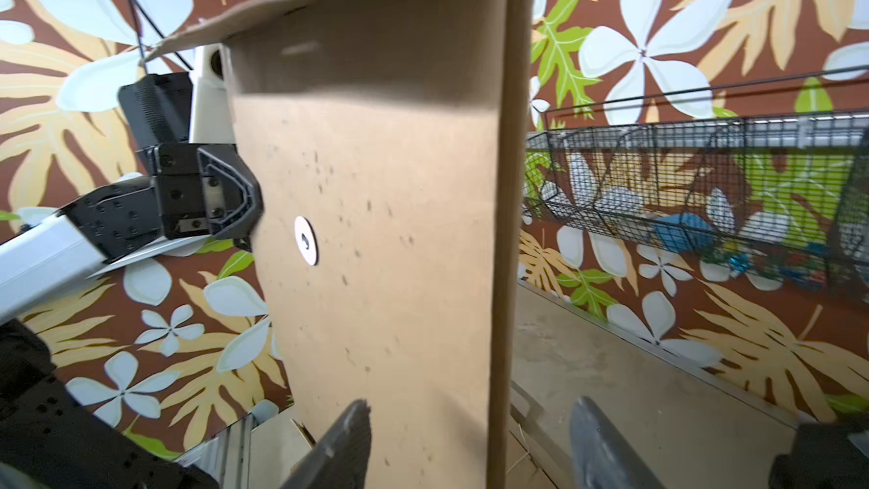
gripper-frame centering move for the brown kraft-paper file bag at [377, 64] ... left by 3 cm and up by 8 cm
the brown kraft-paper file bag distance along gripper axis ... 4 cm
